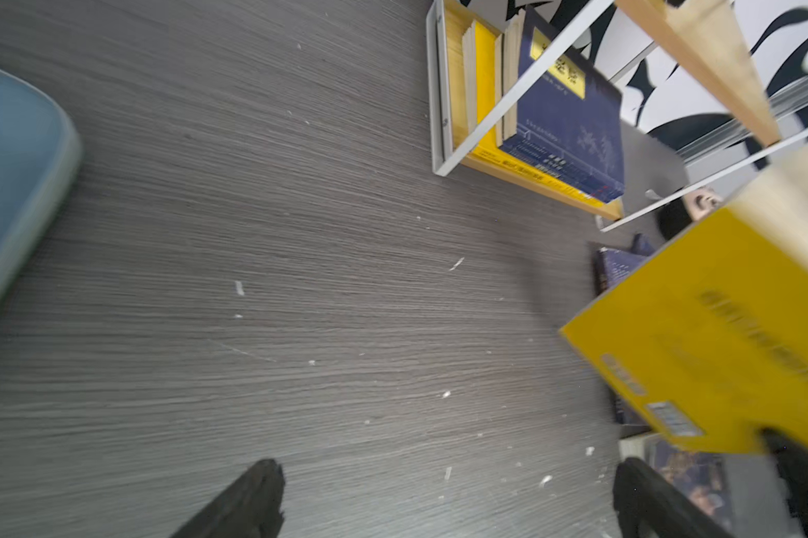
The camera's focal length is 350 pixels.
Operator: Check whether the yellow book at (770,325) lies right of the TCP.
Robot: Yes
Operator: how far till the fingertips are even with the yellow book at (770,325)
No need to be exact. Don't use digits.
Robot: Four inches
